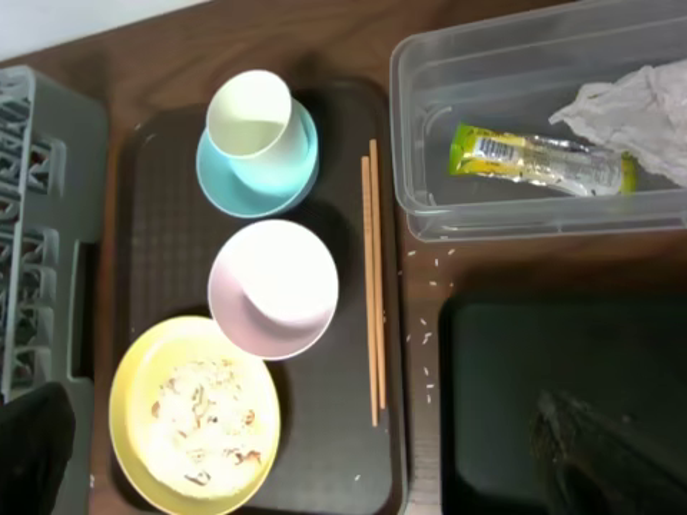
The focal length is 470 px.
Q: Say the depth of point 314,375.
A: It's roughly 16.7 in from the lens.
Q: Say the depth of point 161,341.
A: It's roughly 17.9 in from the lens.
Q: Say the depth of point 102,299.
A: It's roughly 19.1 in from the lens.
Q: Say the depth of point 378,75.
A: It's roughly 17.6 in from the lens.
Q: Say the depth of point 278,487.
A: It's roughly 16.4 in from the lens.
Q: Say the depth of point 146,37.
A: It's roughly 20.6 in from the lens.
